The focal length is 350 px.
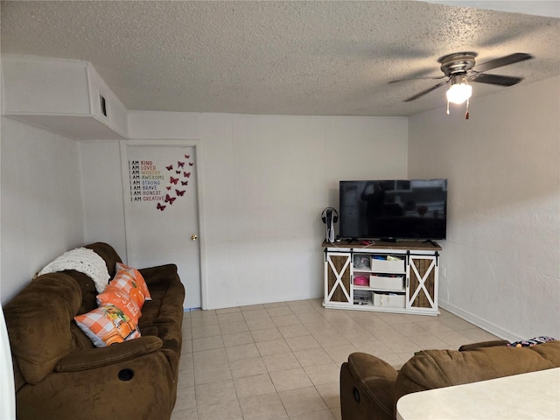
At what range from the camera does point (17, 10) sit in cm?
160

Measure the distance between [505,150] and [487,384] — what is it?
9.27 ft

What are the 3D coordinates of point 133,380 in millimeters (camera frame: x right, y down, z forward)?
(-795, 923, 1880)

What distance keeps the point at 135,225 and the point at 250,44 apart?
8.94ft

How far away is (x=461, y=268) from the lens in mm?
3822

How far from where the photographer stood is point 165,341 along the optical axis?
242 cm

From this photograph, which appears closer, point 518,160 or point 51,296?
point 51,296

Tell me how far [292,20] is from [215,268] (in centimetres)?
311

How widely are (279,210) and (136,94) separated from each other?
209cm

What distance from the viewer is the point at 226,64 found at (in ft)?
7.88

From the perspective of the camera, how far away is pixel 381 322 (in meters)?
3.80

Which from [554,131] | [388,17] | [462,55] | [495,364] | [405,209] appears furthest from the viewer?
[405,209]

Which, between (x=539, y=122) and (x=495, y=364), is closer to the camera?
(x=495, y=364)

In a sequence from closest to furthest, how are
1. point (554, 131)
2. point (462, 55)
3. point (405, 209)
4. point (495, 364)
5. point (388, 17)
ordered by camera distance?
point (495, 364)
point (388, 17)
point (462, 55)
point (554, 131)
point (405, 209)

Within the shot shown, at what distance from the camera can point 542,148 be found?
289 centimetres

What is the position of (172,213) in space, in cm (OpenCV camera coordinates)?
(-127, 5, 411)

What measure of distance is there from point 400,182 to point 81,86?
3.25 metres

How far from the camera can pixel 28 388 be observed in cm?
172

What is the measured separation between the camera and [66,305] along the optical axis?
201 cm

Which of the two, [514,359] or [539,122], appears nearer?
[514,359]

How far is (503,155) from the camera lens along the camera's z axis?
3.24 metres

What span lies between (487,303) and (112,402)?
3.41 metres

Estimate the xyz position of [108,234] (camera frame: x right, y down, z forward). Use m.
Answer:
(-1.94, 0.28, 3.91)
